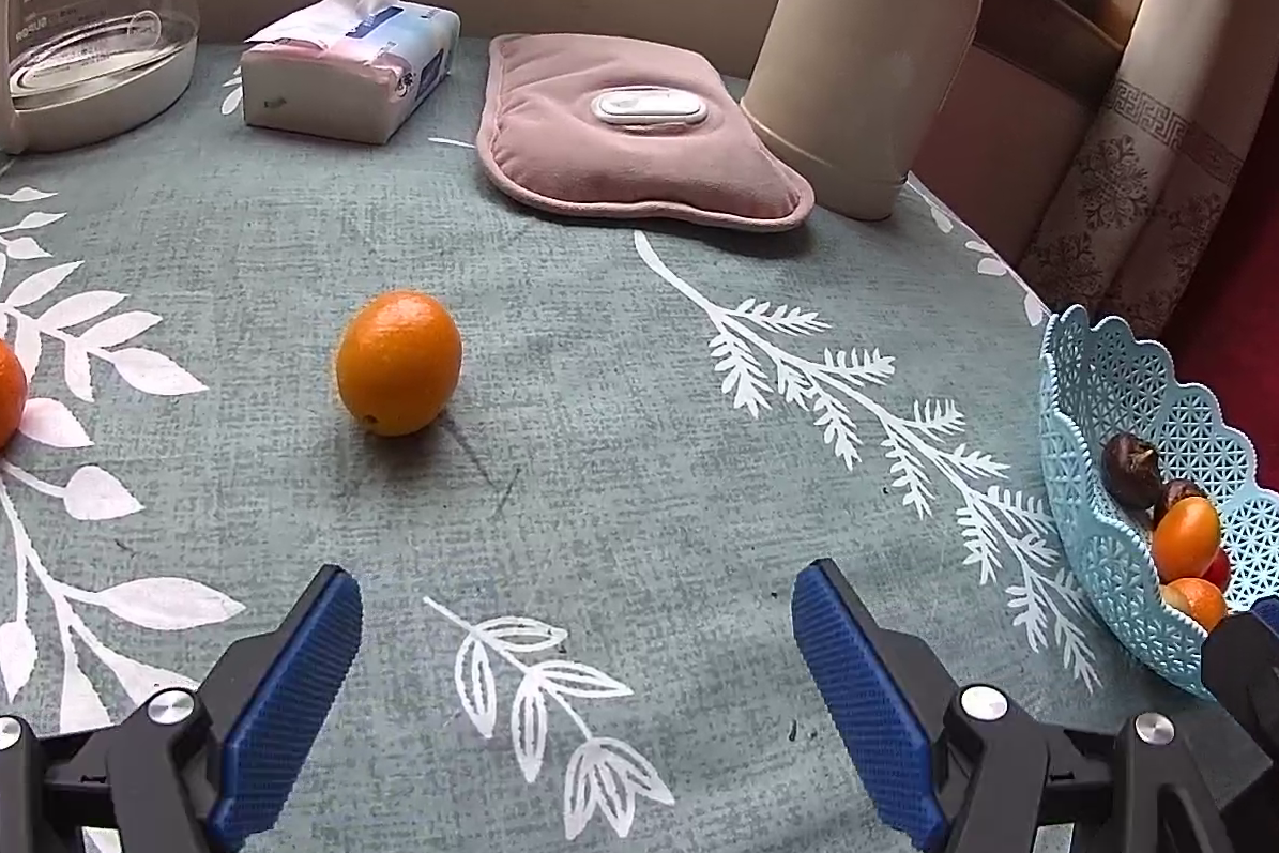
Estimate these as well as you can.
If objects in the photo were listed from top to bottom, which of the tissue pack at (x=343, y=66) or the larger orange at (x=401, y=351) would come earlier?
=> The tissue pack.
Would the claim that the larger orange at (x=401, y=351) is smaller than the tissue pack at (x=343, y=66) be incorrect for the real objects?
=> No.
Starting at the camera, which would the arm touch after the shorter straight move, the tissue pack at (x=343, y=66) or the larger orange at (x=401, y=351)?
=> The larger orange.
Moving the larger orange at (x=401, y=351) and the tissue pack at (x=343, y=66) only sideways so that one eclipses the other as seen from the camera, which gets eclipsed, the tissue pack at (x=343, y=66) or the larger orange at (x=401, y=351)?
=> The tissue pack.
If this picture were projected onto a translucent screen, which side would the larger orange at (x=401, y=351) be on for someone watching from behind it: right or left?
=> Right.
